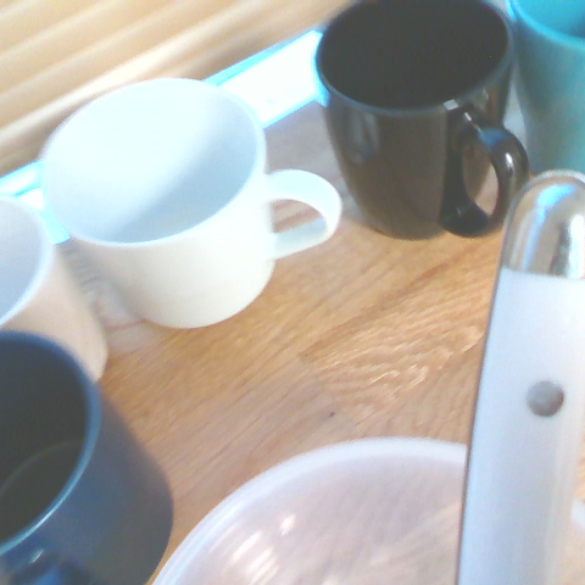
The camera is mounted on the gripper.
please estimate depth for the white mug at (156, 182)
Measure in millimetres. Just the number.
381
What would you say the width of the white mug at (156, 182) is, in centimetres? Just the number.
9.4
